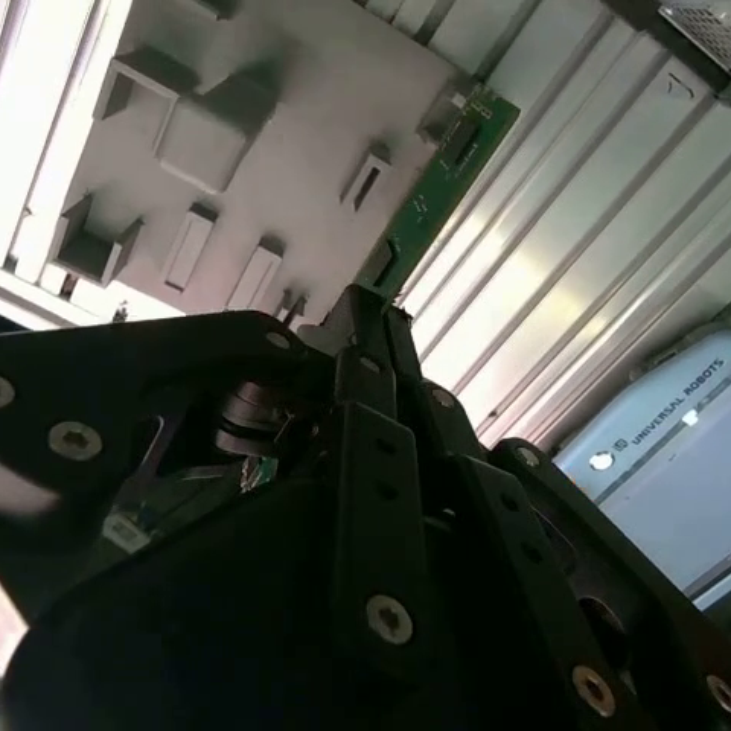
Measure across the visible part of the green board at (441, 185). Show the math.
True span ≈ 6.3 cm
Opposite edges: (375, 289), (498, 97)
Span in the image = sqrt((498 - 375)^2 + (289 - 97)^2) = 228 px
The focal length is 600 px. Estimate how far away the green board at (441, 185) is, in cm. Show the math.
Depth = focal length * true span / span in the image = 600 * 6.3 / 228 = 16.6 cm
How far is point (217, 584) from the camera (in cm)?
6.6
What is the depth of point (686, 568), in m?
0.508
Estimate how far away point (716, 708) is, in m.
0.078
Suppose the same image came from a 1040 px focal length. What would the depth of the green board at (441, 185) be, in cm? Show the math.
Depth = focal length * true span / span in the image = 1040 * 6.3 / 228 = 28.7 cm
